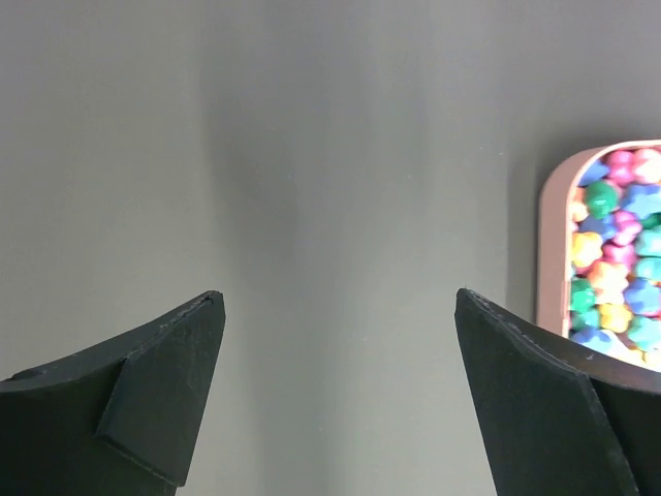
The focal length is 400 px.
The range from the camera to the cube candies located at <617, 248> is 10.5 inches.
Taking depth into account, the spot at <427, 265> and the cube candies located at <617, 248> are 4.9 inches apart.
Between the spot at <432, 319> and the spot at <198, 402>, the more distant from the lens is the spot at <432, 319>.
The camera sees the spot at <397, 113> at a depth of 10.8 inches.
